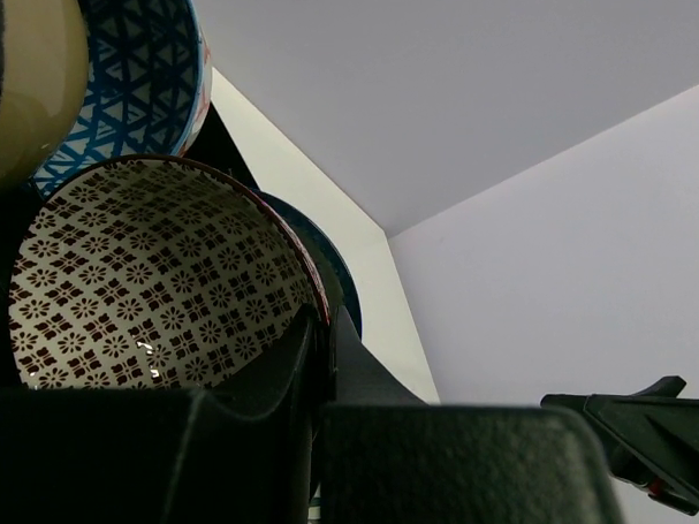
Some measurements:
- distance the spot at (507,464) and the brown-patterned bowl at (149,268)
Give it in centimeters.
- 17.5cm
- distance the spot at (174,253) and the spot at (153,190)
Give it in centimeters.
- 3.0cm
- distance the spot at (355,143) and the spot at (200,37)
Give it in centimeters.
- 57.5cm
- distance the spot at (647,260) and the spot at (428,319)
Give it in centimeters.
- 38.9cm
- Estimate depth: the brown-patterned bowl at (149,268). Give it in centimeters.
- 18.0cm
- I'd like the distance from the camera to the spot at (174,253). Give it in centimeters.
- 17.7cm
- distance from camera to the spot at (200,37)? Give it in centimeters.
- 17.3cm
